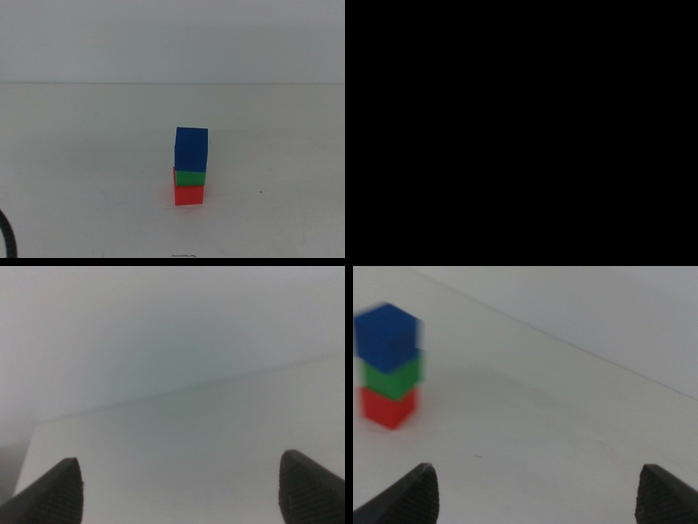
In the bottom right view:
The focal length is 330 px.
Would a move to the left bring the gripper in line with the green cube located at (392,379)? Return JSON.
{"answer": true}
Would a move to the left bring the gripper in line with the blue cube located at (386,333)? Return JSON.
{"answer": true}
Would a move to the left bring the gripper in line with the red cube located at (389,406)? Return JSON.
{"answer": true}
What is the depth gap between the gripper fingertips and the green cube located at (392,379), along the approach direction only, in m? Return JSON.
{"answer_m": 0.264}
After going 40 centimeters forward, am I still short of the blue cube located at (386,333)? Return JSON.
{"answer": false}
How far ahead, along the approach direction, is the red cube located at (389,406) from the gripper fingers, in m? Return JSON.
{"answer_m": 0.279}
